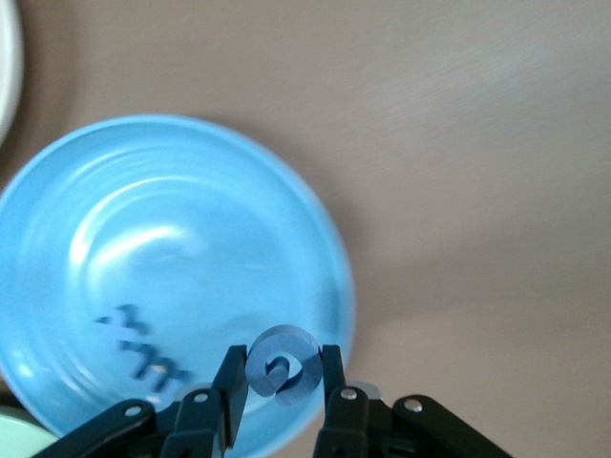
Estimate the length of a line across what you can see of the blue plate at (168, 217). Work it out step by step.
Real size ≈ 15.3 cm
Edge pixels: (120, 119), (192, 383)
Size in the image = √((192 − 120)² + (383 − 119)²) = 274 px
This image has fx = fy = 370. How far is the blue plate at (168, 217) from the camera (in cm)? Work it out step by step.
Depth = focal length × real size ÷ size in the image = 370 × 15.3 ÷ 274 = 20.7 cm
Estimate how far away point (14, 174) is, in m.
0.213
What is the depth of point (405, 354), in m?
0.220
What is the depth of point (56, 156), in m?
0.184
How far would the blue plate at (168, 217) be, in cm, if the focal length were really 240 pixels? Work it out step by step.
Depth = focal length × real size ÷ size in the image = 240 × 15.3 ÷ 274 = 13.4 cm
